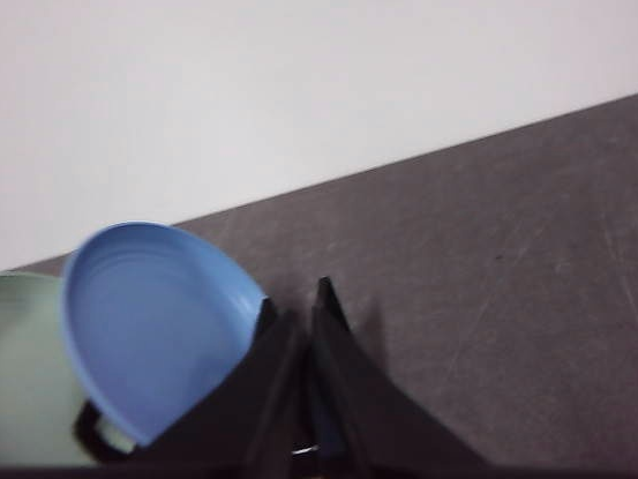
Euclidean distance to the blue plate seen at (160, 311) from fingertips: 30.6 centimetres
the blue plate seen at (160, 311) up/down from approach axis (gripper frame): down by 15.4 centimetres
